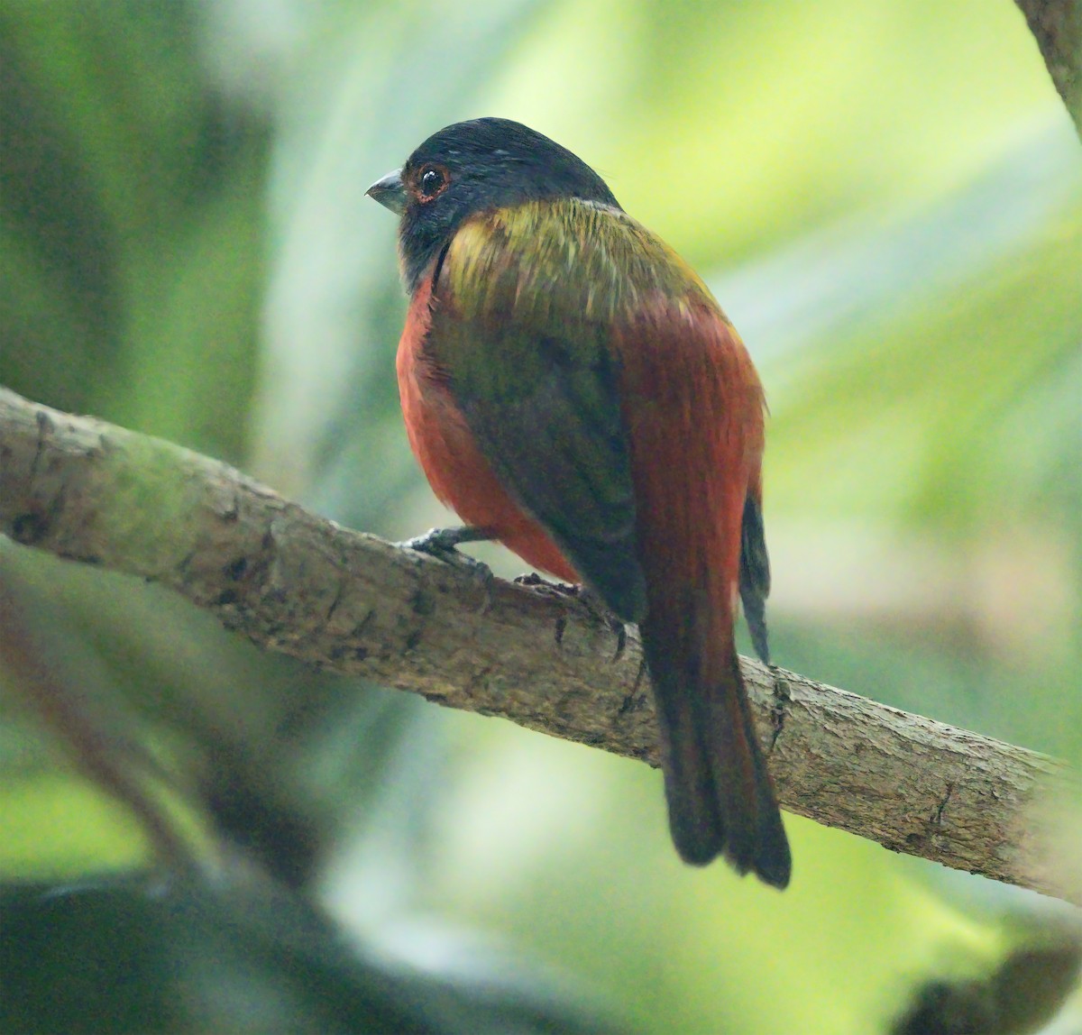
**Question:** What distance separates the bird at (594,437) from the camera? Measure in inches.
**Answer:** ~9.6 inches

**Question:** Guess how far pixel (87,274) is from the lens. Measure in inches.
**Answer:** ~9.1 inches

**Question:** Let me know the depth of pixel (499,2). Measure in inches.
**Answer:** ~10.7 inches

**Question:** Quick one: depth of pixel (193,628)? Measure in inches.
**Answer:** ~9.6 inches

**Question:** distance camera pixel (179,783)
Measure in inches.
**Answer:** ~9.1 inches

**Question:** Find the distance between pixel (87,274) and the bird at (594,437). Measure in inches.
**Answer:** ~2.8 inches

